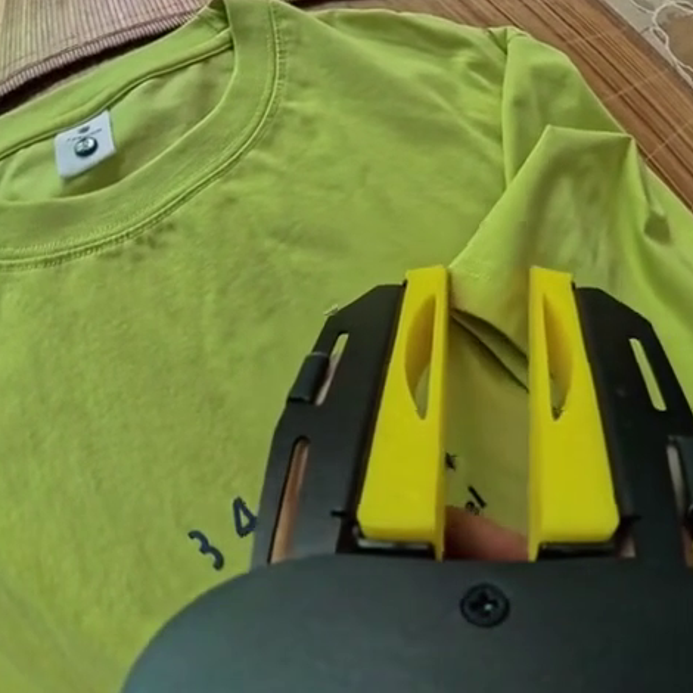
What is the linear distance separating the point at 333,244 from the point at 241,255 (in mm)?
53

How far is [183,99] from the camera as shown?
0.786ft

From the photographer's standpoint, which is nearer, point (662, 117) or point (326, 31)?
point (326, 31)

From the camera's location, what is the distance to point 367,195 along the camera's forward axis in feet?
0.82

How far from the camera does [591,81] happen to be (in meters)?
0.34

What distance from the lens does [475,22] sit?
0.33m

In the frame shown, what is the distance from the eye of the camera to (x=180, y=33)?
0.840 ft

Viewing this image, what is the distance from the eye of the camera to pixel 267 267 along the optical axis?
228mm

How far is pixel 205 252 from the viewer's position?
0.732 feet

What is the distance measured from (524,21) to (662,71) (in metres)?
0.24

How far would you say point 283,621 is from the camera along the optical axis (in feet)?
0.18

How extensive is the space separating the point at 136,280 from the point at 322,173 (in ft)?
0.41

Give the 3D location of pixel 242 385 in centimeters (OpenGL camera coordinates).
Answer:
(-5.2, -2.0, -21.1)

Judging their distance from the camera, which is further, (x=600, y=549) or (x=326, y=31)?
(x=326, y=31)

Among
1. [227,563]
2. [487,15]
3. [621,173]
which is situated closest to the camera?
[227,563]

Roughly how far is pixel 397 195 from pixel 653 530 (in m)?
0.24

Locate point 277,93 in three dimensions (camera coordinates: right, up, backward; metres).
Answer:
(-0.058, 0.168, -0.258)

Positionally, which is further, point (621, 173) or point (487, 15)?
point (487, 15)

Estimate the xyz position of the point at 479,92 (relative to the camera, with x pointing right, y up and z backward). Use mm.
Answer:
(99, 209, -287)

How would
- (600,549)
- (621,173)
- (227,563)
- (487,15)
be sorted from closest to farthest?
(600,549)
(227,563)
(621,173)
(487,15)

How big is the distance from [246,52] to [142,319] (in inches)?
7.97

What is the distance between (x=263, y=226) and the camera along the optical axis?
234mm

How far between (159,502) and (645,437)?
202 mm
